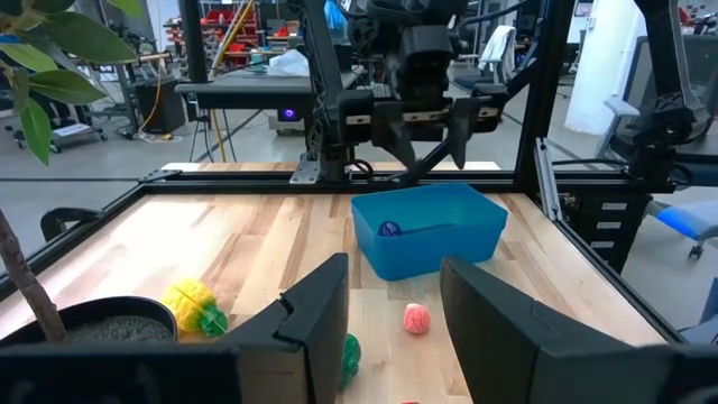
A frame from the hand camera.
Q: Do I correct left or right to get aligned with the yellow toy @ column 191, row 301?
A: left
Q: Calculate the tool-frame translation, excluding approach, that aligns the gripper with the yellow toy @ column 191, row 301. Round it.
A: 21 cm to the left; 19 cm down
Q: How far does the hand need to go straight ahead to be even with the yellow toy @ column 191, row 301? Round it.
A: 26 cm
